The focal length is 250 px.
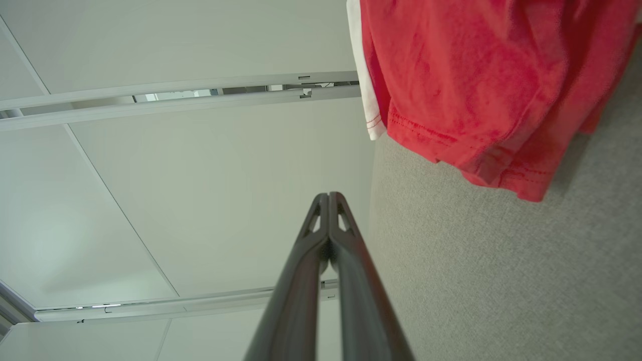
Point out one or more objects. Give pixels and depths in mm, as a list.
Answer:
- garment (481, 85): 120 mm

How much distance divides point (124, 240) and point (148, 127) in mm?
556

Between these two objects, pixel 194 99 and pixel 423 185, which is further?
pixel 194 99

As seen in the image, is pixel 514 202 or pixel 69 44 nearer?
pixel 514 202

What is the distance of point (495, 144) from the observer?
114 millimetres

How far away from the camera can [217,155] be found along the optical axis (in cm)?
85.0

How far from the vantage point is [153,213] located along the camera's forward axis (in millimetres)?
952

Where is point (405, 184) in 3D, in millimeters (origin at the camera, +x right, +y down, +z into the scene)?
(111, 6, 323)

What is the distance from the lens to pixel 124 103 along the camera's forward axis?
2.366 feet

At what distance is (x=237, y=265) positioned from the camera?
116.7 cm

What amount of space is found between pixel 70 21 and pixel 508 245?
3.316ft

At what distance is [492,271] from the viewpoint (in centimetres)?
18.5

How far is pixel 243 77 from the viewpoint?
0.73 metres

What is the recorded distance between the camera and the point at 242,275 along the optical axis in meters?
1.21

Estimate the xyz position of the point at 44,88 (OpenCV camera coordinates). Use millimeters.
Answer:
(-817, -273, 686)

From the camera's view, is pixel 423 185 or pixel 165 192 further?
pixel 165 192

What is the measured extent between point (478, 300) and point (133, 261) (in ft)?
4.39

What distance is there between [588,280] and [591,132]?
0.08 m
